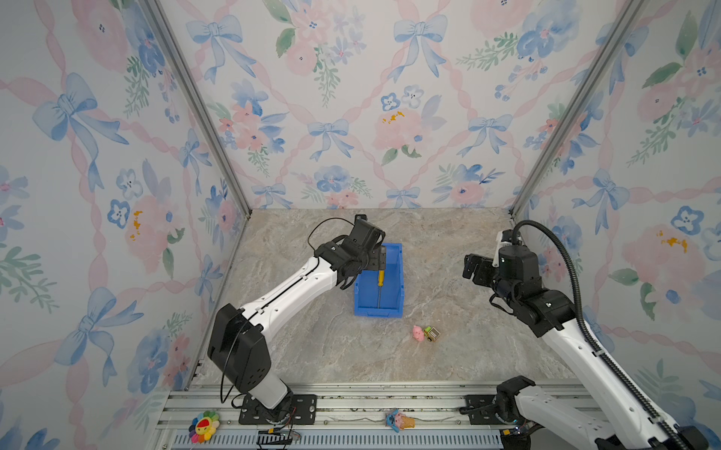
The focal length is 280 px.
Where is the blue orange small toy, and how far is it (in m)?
(399, 420), 0.713 m
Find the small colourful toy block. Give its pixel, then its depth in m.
(431, 334), 0.852 m
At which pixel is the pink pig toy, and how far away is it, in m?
(417, 332), 0.861 m
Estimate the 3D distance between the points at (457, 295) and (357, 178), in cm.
59.2
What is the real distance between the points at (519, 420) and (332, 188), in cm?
98.0
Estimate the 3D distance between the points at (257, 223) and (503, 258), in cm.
97.9
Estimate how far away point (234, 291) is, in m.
0.982
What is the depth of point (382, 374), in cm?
81.8
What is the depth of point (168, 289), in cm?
75.7
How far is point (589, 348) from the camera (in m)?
0.452
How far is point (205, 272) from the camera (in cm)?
96.0
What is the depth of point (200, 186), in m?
0.926
